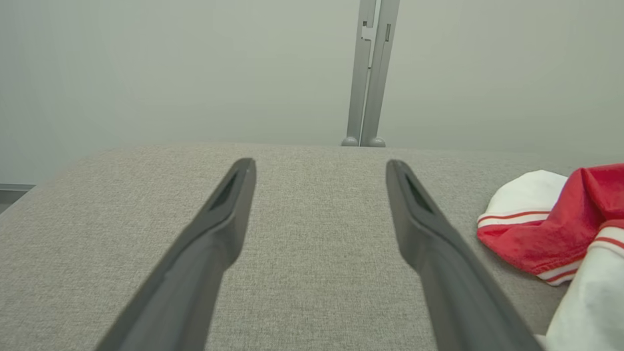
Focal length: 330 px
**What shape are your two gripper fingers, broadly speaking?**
Long and tapered

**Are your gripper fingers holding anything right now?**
No, there is nothing between your gripper fingers.

**depth from camera for point 224,130
Give it in inches.**
Roughly 30.2 inches

**Estimate how far from the lens the garment located at 621,250 is. Give it in inches.**
Roughly 7.8 inches

**Distance to point 407,101 exceeds distance to point 525,251 by how much? Give it in inches.**
Roughly 18.8 inches

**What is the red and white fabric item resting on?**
The grey speckled surface

